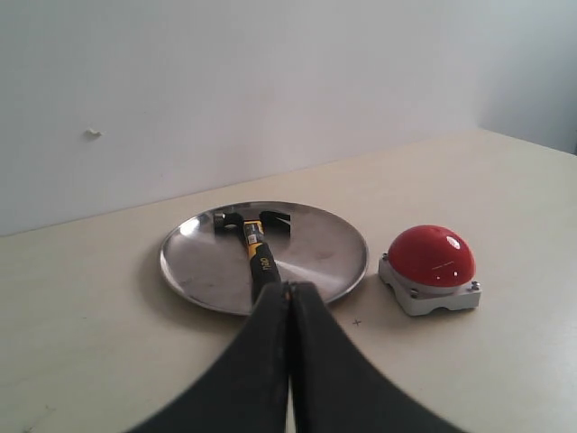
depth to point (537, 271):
54.6 cm
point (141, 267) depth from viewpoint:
55.9 cm
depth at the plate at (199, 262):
55.9 cm
